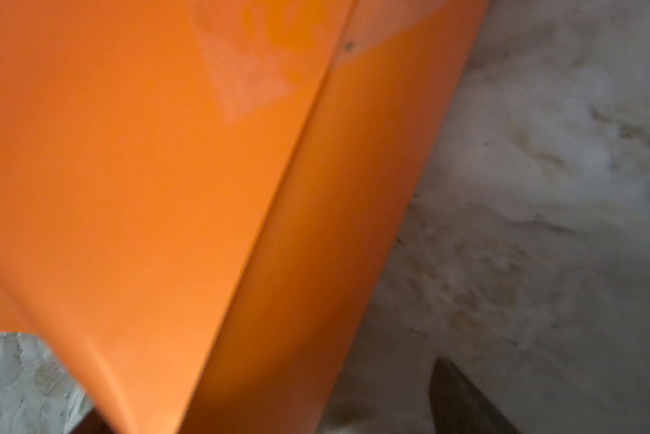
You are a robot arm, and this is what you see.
### With depth held fixed, what translation aligns the gripper with the paper at (118, 103), in centimeters? Round it. Tell me briefly.
Approximately 3cm left and 7cm up.

